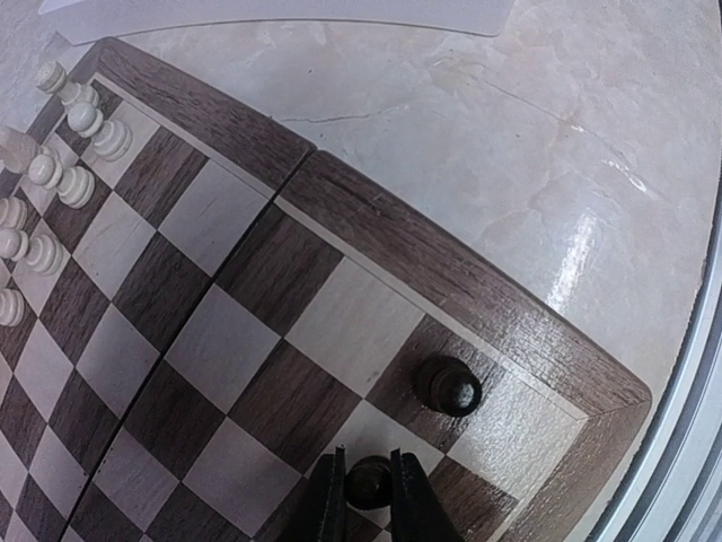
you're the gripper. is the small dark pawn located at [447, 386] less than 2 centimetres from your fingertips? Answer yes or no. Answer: No
